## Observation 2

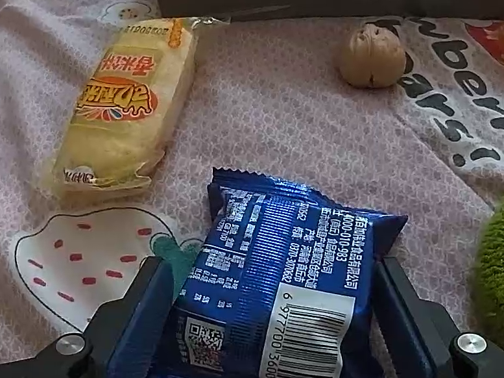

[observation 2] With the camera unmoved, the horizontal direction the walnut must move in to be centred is left.
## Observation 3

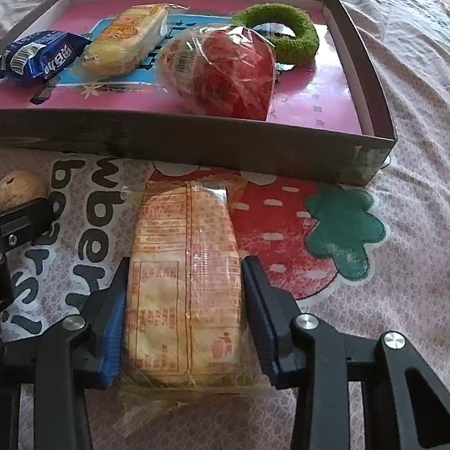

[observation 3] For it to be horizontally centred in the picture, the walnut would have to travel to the right.
